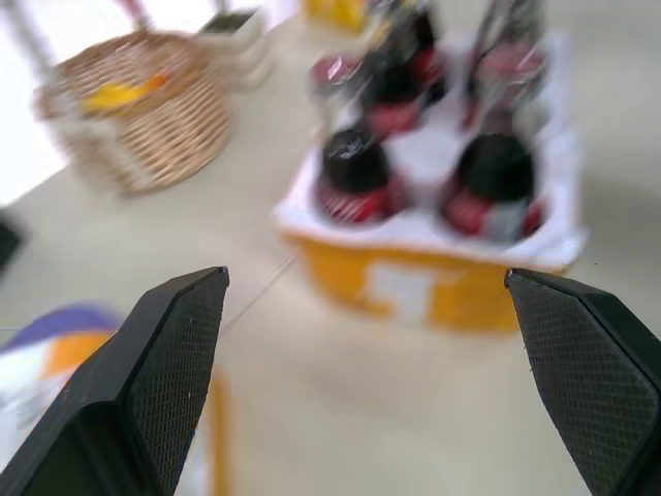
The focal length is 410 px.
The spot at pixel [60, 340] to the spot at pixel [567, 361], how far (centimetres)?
about 26.3 centimetres
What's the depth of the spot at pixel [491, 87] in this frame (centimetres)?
about 18.2 centimetres
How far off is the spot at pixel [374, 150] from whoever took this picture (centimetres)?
about 23.6 centimetres
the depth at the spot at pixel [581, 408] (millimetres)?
about 73 millimetres
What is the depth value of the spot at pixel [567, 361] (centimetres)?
about 7.8 centimetres
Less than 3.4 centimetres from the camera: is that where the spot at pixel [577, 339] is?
no
